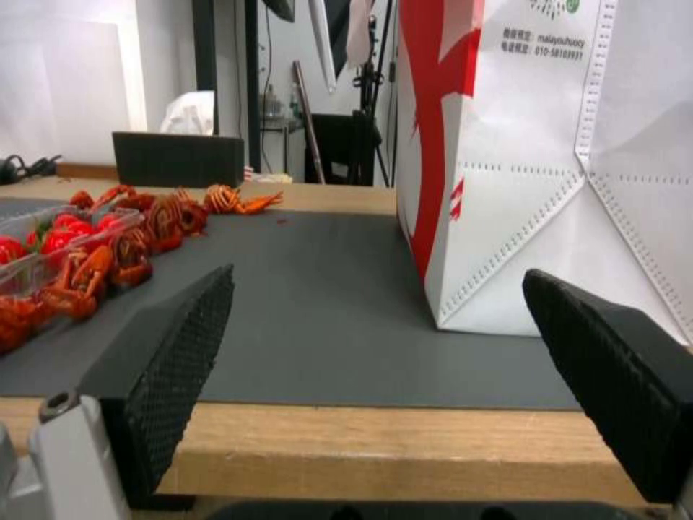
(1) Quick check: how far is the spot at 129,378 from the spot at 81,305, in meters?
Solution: 0.233 meters.
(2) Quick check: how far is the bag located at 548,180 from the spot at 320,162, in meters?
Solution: 2.481 meters.
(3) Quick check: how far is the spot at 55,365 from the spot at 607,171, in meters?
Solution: 0.379 meters.
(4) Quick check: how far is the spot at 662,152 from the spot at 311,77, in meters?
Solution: 2.669 meters.
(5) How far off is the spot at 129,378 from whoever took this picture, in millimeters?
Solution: 72 millimeters.
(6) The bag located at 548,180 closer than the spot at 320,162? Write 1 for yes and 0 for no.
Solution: 1
